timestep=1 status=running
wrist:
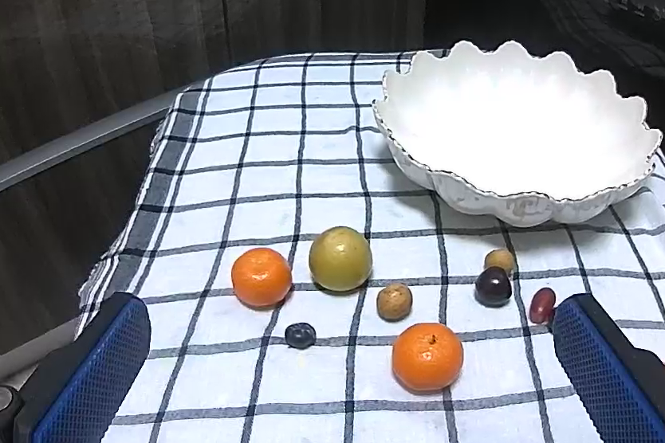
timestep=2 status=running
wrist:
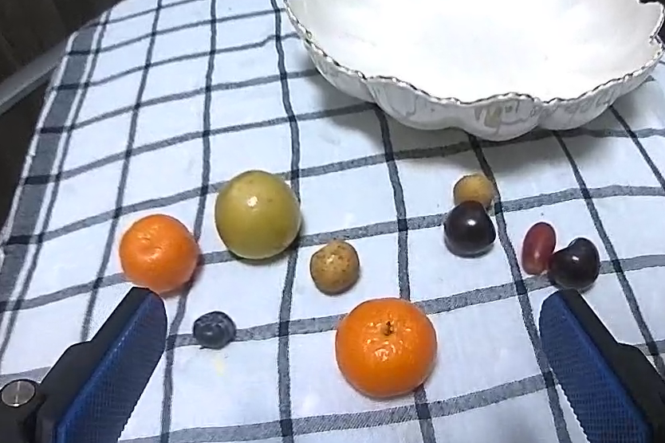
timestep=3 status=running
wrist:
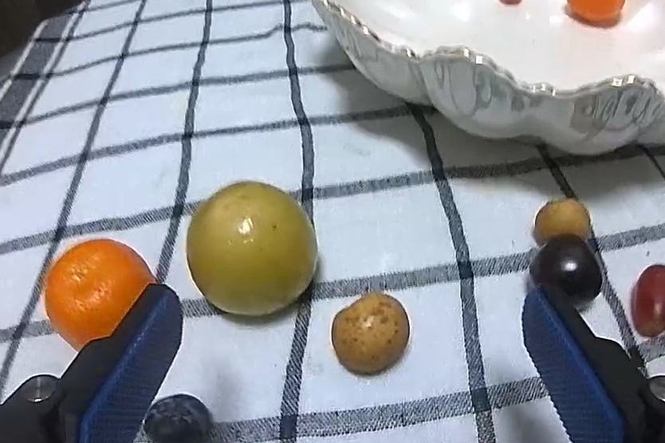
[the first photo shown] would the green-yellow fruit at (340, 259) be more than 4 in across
no

